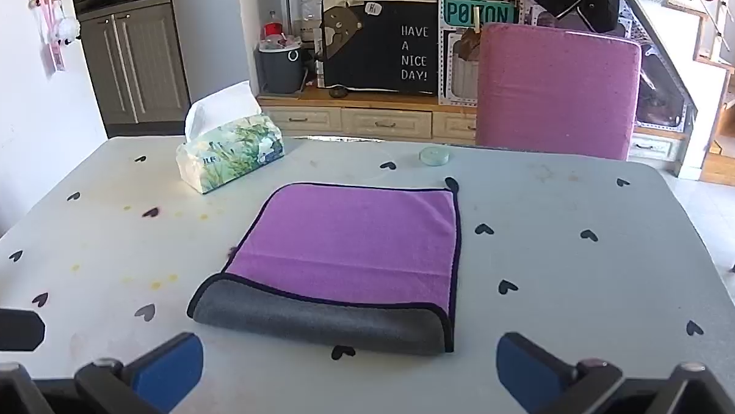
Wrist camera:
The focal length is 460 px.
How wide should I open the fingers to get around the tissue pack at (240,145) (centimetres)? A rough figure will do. about 9 cm
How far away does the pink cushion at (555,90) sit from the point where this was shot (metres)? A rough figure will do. about 1.80 m
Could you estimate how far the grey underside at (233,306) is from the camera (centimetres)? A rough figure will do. about 50 cm
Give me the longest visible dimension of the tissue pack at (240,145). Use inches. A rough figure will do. about 7 in
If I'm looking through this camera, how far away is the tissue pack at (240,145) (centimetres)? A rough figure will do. about 74 cm
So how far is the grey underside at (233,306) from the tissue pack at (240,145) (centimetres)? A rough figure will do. about 34 cm
